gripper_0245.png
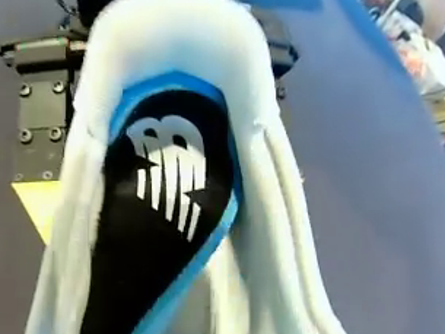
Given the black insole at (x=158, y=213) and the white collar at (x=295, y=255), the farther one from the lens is the black insole.
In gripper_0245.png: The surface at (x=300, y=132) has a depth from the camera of 21.6 centimeters.
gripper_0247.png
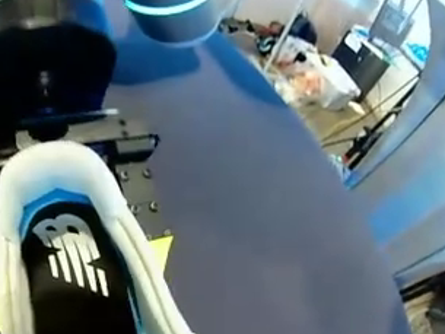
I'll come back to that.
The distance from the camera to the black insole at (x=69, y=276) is 13.7 centimeters.
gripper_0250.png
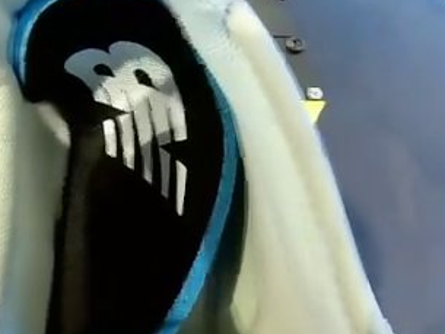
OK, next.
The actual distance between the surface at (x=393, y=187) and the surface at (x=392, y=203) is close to 0.8 centimeters.
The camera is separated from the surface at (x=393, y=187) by 14.6 centimeters.
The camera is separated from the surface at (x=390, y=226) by 14.2 centimeters.
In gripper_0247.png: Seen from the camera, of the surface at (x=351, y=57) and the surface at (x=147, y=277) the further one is the surface at (x=351, y=57).
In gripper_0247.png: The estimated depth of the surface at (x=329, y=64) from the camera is 218.8 centimeters.
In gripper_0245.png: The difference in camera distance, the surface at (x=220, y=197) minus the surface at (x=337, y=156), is -10.0 centimeters.
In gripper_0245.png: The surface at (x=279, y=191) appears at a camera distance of 8.9 centimeters.
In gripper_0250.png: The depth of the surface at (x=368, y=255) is 13.7 centimeters.
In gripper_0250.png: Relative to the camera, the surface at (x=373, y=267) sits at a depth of 13.6 centimeters.
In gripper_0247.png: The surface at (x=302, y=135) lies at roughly 38.9 centimeters from the camera.
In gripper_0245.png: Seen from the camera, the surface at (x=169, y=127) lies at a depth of 11.0 centimeters.
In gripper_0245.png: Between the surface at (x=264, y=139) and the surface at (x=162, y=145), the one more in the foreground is the surface at (x=264, y=139).
